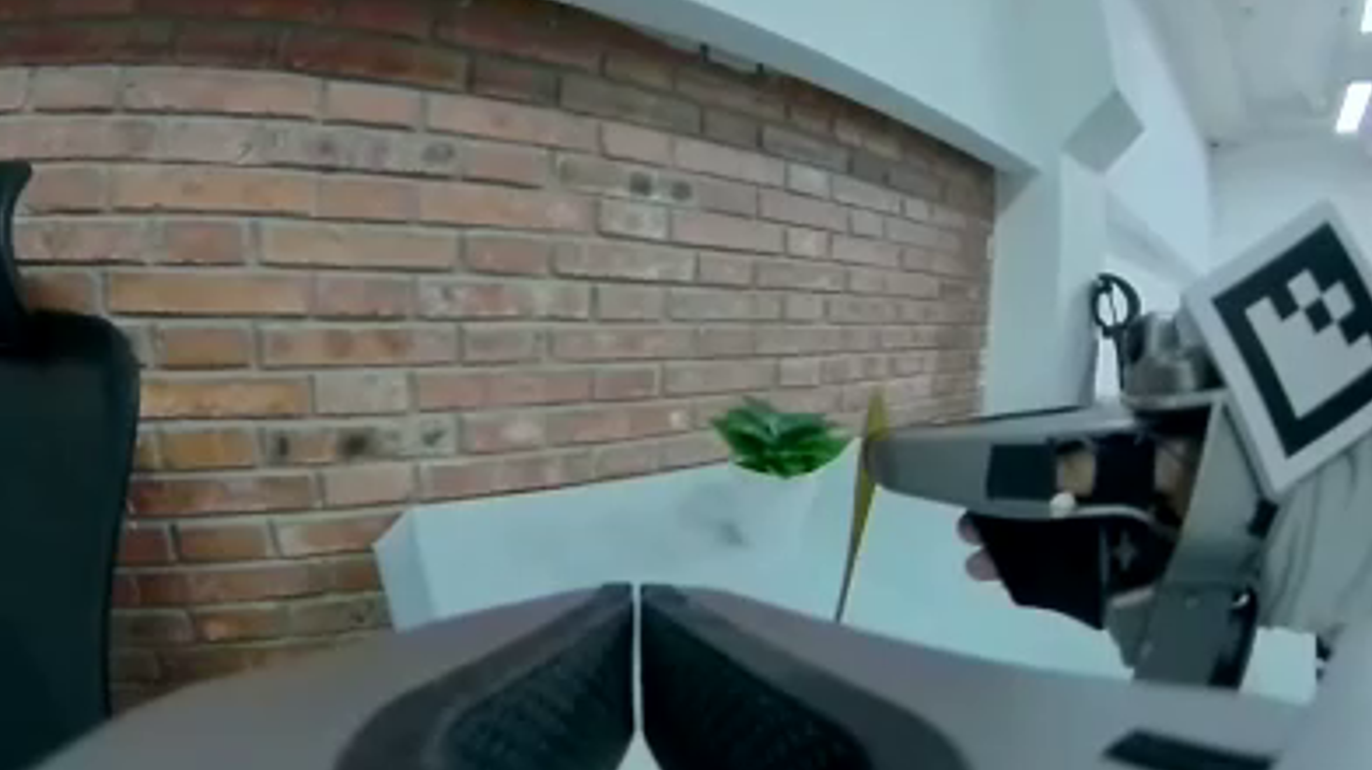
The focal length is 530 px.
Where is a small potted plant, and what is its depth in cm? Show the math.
Position in the image: (778, 449)
Endpoints: (773, 406), (797, 522)
Apparent size = √((797 − 773)² + (522 − 406)²) = 118 px
True size ≈ 13.5 cm
Depth = focal length × true size / apparent size = 530 × 13.5 / 118 = 60.6 cm
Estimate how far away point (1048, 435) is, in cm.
14.5
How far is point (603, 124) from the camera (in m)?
0.720
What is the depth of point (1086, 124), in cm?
110.9
